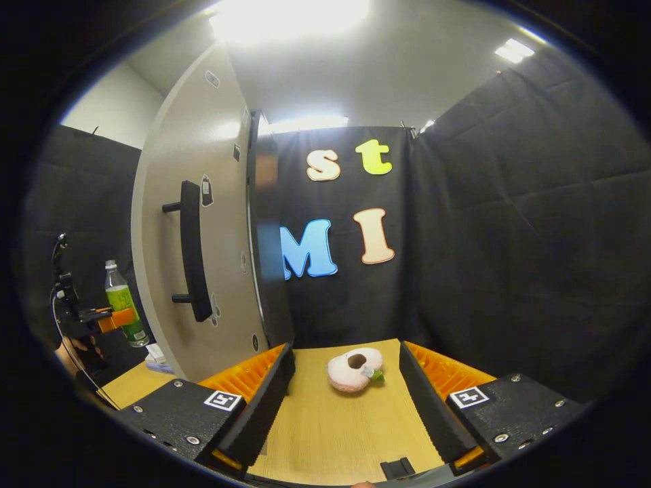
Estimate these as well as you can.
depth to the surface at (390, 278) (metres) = 0.96
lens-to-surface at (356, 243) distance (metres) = 0.99
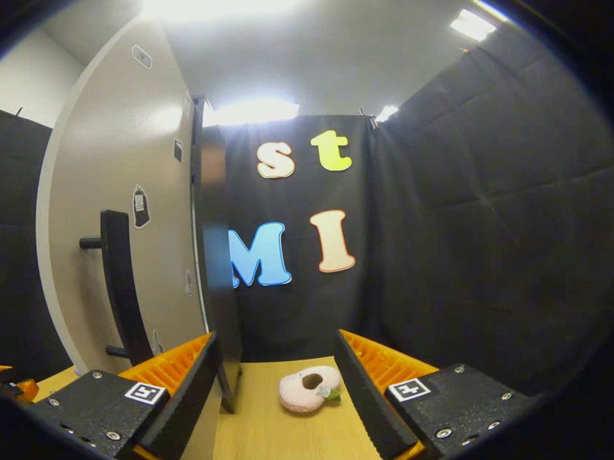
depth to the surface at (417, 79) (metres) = 1.88
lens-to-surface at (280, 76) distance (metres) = 1.88
